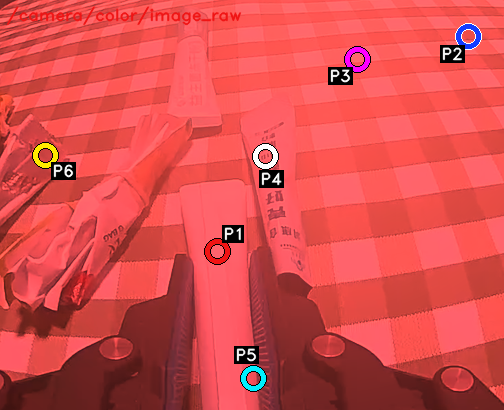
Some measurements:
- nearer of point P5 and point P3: Point P5.
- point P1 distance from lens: 5 inches.
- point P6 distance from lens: 7 inches.
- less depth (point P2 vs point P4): Point P4.
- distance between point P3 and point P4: 4 inches.
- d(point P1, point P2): 7 inches.
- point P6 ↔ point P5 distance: 5 inches.
